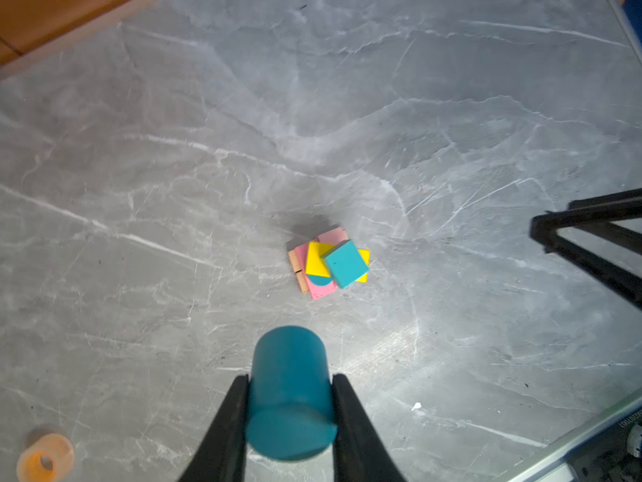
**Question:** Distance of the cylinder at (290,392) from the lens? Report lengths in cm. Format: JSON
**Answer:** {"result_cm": 8.0}

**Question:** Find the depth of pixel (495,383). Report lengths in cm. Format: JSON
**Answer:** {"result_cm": 37.4}

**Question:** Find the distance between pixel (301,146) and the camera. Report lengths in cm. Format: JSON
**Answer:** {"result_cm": 34.1}

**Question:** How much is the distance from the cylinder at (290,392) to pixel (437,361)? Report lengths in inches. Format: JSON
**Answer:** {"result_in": 13.3}

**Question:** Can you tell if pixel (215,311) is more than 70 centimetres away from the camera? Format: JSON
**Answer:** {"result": false}

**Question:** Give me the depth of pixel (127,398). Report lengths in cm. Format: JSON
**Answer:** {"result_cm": 30.6}

